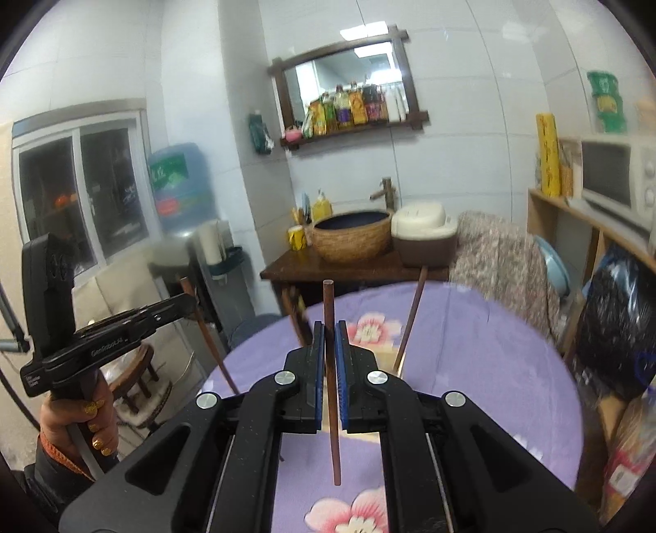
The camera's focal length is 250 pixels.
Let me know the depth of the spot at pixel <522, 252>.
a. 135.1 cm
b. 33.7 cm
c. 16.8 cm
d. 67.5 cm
d
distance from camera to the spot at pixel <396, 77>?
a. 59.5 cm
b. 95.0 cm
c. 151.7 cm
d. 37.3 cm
b
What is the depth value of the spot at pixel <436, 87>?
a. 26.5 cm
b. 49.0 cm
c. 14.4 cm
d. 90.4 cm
d
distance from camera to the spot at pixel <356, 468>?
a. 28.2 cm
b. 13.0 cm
a
